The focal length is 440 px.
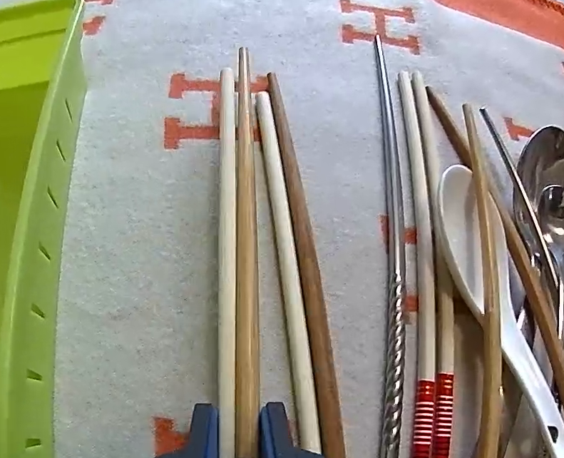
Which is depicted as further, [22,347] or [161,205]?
[161,205]

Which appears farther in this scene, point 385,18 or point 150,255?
point 385,18

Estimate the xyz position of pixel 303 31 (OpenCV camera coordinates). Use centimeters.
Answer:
(1.4, -10.6, 21.8)

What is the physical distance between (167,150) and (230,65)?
0.06 metres

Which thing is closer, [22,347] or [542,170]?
[22,347]

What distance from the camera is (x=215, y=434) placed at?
99mm

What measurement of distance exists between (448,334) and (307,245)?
0.203ft

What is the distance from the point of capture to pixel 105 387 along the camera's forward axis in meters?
0.13

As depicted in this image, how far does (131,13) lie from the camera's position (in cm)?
21.1

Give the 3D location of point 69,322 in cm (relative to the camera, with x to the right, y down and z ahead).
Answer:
(-7.4, 3.1, 13.7)

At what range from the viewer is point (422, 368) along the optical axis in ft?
0.48

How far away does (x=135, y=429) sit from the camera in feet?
0.41

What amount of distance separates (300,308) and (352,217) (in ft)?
0.15

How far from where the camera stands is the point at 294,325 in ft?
0.48

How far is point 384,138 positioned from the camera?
19.1 cm

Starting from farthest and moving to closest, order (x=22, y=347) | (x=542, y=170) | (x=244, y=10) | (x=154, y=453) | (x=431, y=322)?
(x=244, y=10)
(x=542, y=170)
(x=431, y=322)
(x=154, y=453)
(x=22, y=347)

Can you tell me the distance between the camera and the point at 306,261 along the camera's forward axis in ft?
0.51

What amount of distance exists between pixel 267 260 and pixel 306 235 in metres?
0.02

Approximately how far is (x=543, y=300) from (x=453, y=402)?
5.8 centimetres

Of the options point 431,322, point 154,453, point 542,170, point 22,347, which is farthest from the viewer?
point 542,170

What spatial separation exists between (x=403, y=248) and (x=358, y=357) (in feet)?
0.15

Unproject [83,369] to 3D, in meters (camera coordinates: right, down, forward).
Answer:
(-0.067, 0.046, 0.131)

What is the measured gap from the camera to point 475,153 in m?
0.17
